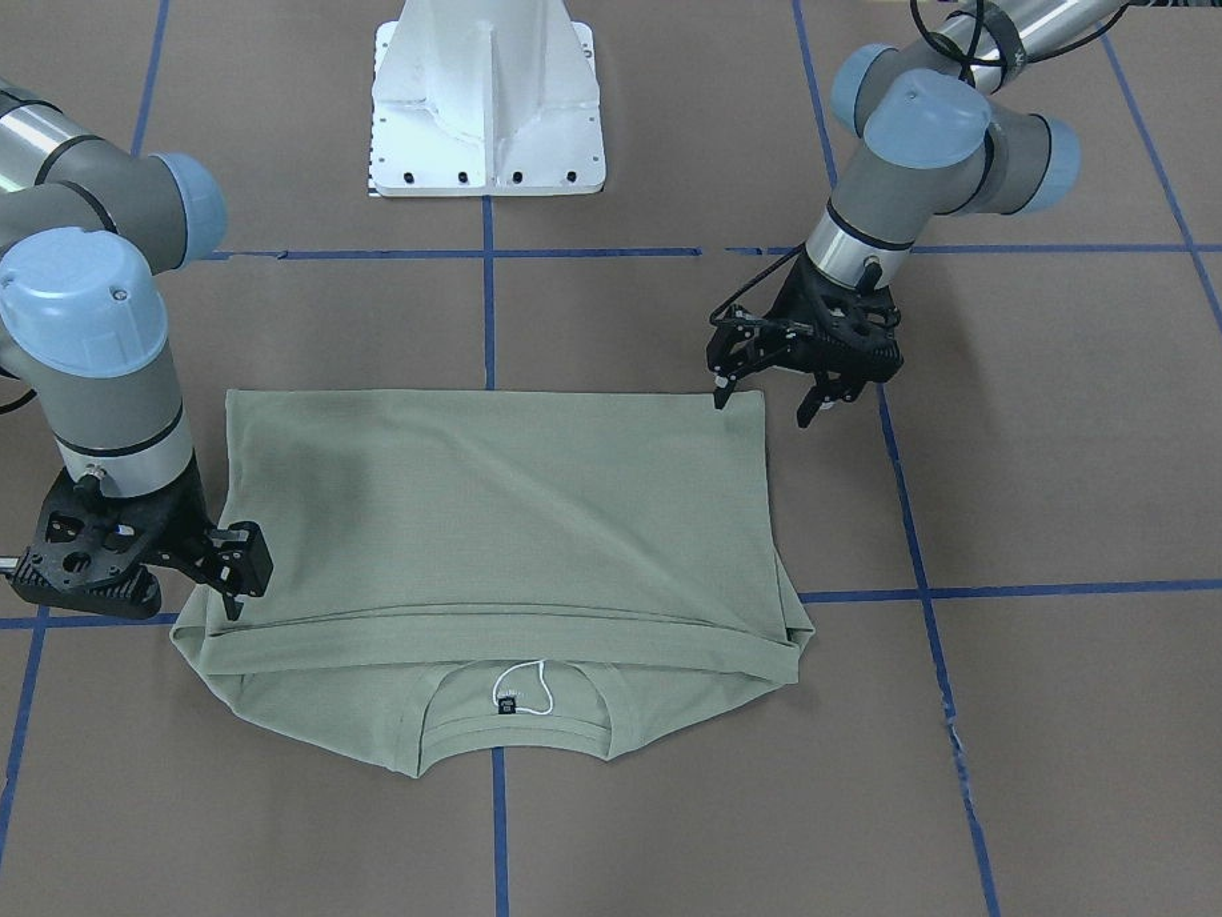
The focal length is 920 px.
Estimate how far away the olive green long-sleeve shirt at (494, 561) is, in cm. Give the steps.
Opposite edges: (494, 391), (494, 731)
Real span ~ 32.7 cm
Apparent span = 731 - 391 = 340 px
Distance from the camera = focal length * real span / apparent span = 920 * 32.7 / 340 = 88.5 cm
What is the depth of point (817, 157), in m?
1.08
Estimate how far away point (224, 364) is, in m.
0.93
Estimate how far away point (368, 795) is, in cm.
76.2
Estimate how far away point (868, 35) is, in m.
1.18
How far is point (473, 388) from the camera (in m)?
0.93
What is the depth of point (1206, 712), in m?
0.82
